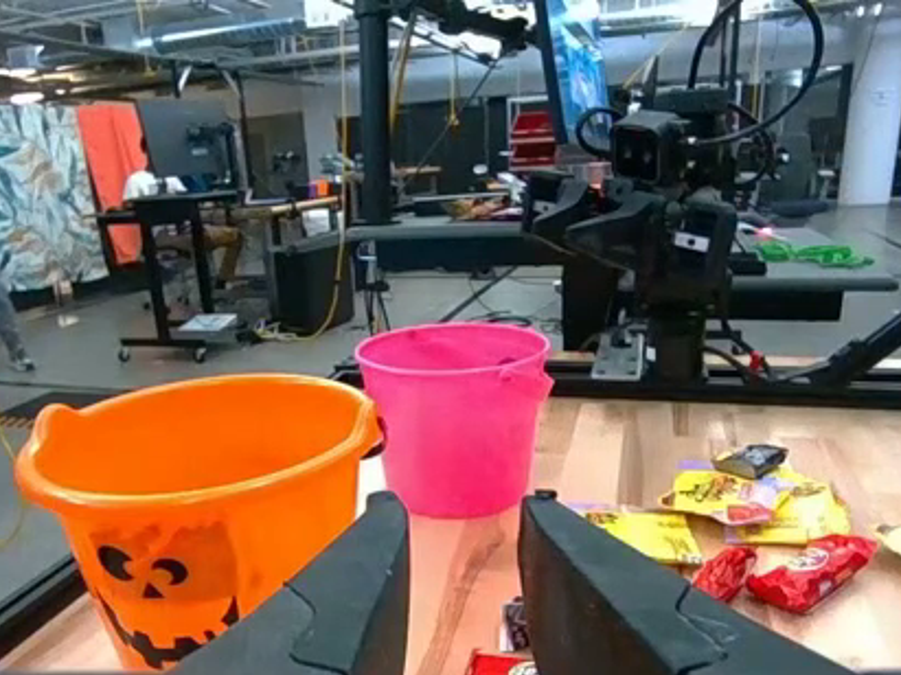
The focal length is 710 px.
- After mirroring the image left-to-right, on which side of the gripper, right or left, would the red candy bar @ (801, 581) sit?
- left
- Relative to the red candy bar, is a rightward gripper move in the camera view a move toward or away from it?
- toward
